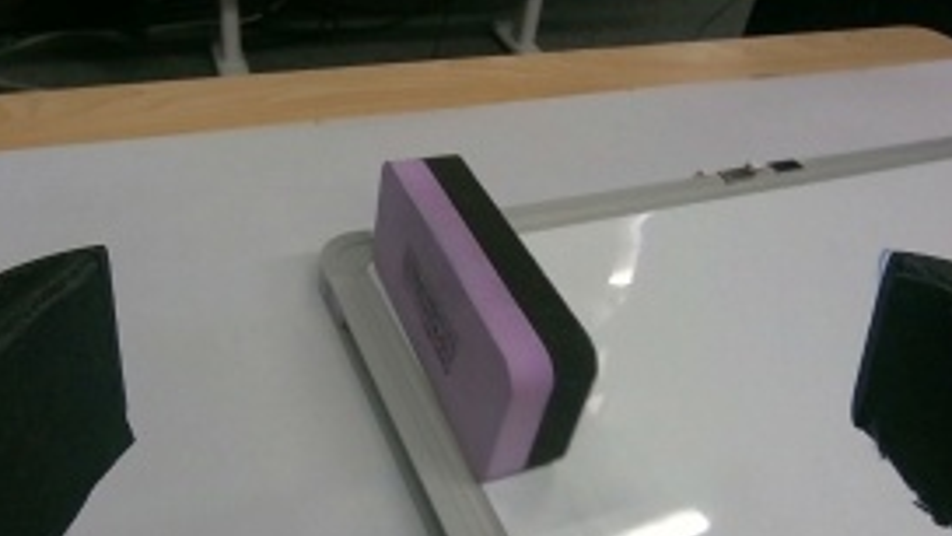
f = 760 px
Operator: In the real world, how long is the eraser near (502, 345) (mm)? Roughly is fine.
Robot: About 109 millimeters, I think.
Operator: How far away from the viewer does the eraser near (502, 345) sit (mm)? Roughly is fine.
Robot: Depth: 207 millimeters.
